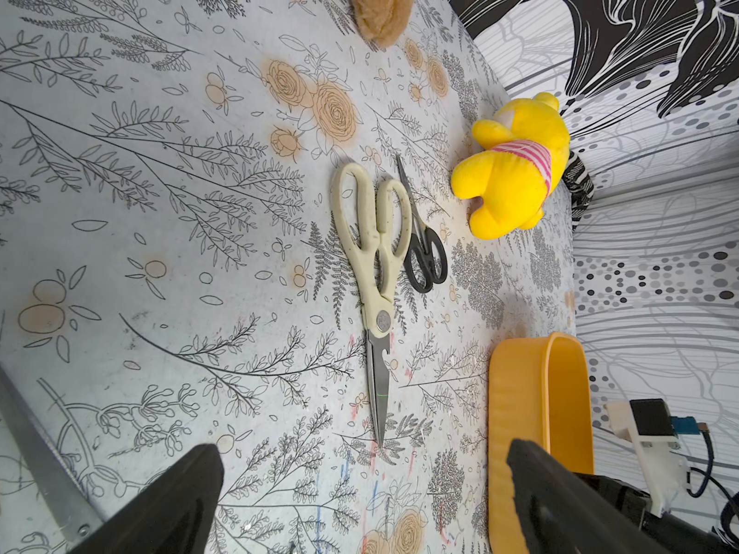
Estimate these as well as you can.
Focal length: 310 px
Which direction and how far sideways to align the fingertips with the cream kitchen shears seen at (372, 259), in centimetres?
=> Right: 1.1 centimetres.
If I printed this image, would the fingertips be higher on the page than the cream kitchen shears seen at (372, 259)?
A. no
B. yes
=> A.
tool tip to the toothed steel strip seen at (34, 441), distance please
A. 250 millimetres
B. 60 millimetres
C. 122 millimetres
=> C.
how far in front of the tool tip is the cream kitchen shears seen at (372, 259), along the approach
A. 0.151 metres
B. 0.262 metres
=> A.
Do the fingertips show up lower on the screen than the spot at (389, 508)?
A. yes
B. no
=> B.
